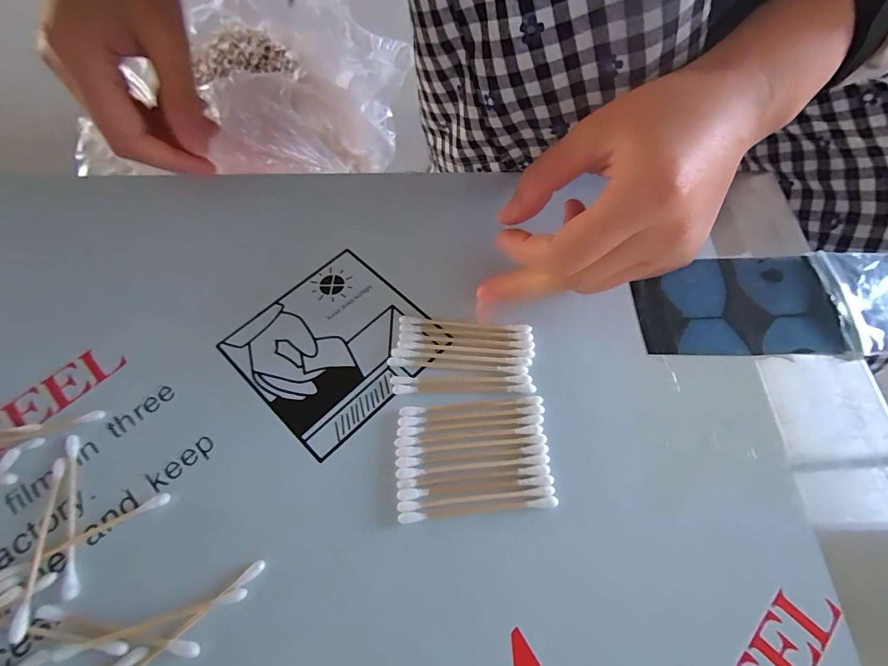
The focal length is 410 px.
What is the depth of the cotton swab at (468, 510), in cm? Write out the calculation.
Edge pixels: (397, 519), (558, 500)
Physical span ≈ 7.2 cm
Span in pixels = sqrt((558 - 397)^2 + (519 - 500)^2) = 162 px
Depth = focal length * physical span / span in pixels = 410 * 7.2 / 162 = 18.2 cm
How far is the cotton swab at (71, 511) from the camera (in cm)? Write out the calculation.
Edge pixels: (70, 435), (70, 599)
Physical span ≈ 7.4 cm
Span in pixels = 599 - 435 = 164 px
Depth = focal length * physical span / span in pixels = 410 * 7.4 / 164 = 18.5 cm
